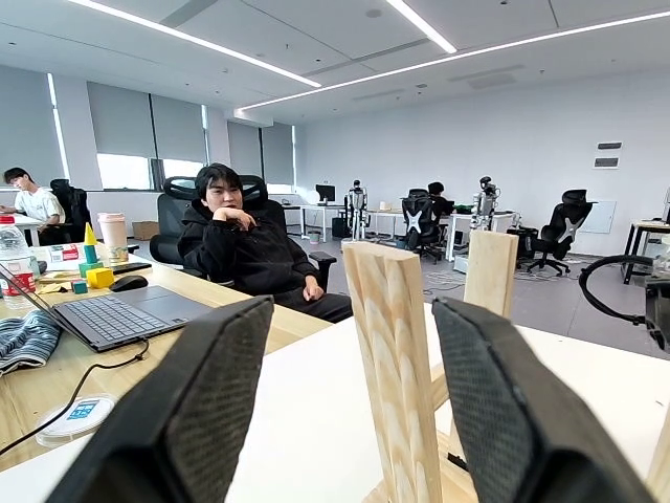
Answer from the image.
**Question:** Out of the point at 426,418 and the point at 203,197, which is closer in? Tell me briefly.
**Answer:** Closer: the point at 426,418

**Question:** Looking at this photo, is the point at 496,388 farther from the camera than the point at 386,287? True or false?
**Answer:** False.

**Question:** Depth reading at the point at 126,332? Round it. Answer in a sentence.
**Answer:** I'd say 63 cm.

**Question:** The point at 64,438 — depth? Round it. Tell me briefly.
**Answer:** Around 37 cm.

